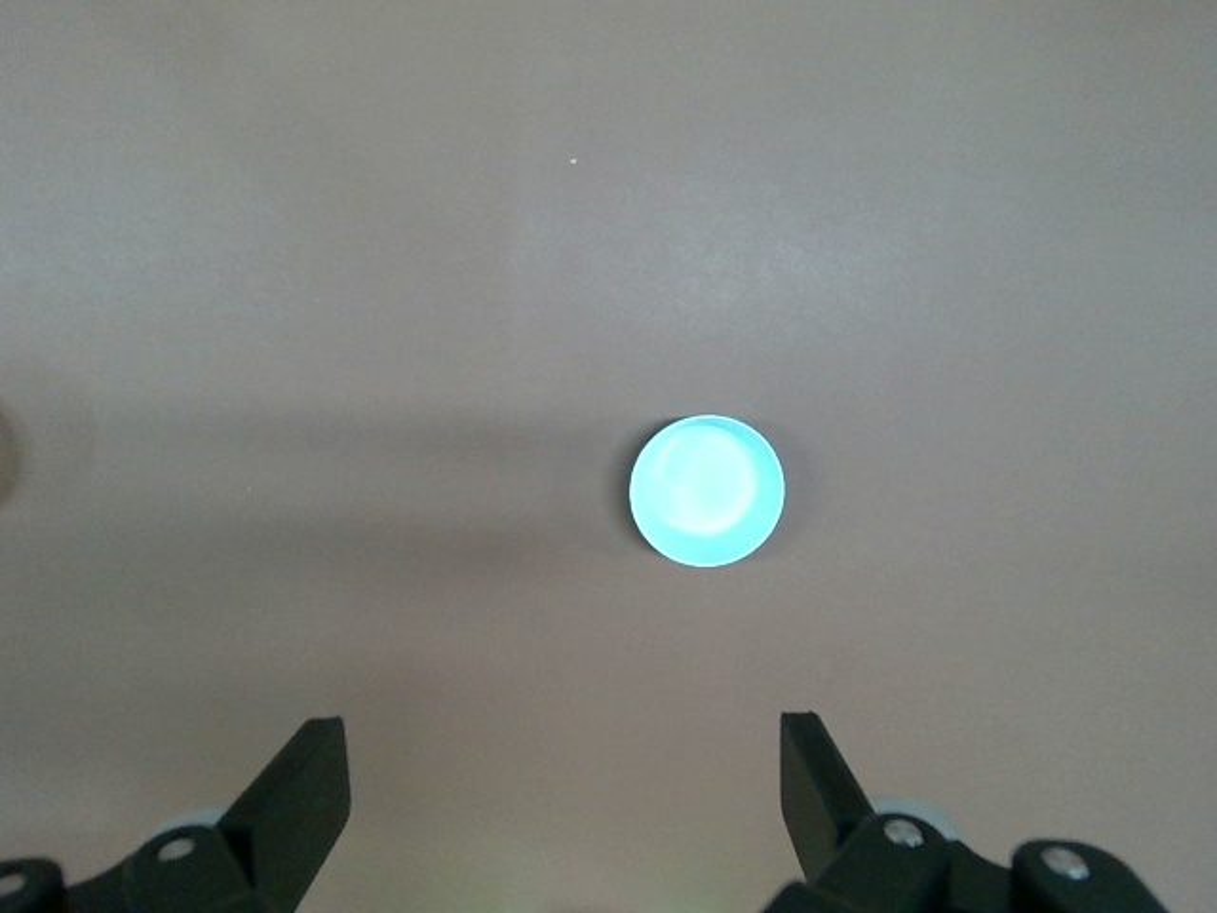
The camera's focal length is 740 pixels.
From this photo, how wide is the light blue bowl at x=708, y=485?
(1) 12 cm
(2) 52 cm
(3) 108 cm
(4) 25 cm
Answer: (1)
